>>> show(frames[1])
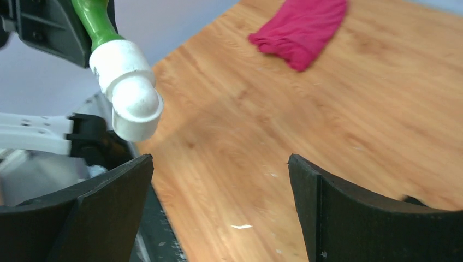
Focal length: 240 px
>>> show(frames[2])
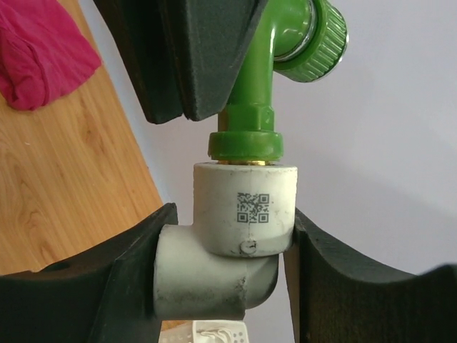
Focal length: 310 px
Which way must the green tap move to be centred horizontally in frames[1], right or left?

right

